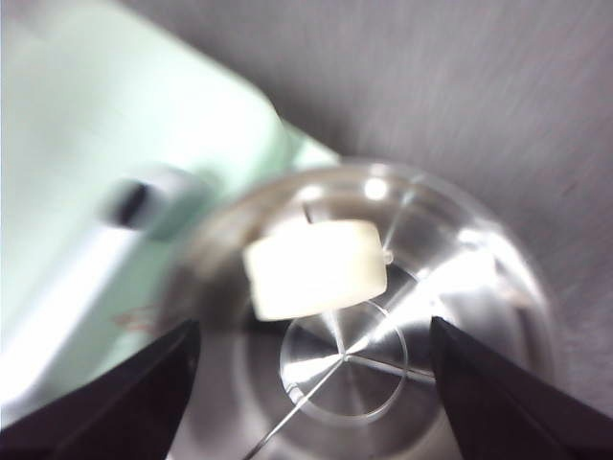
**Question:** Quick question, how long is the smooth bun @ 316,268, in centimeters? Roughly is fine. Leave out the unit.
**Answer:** 6

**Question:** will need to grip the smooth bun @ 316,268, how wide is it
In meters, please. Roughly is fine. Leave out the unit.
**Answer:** 0.04

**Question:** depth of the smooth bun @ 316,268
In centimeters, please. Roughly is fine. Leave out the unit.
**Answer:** 17

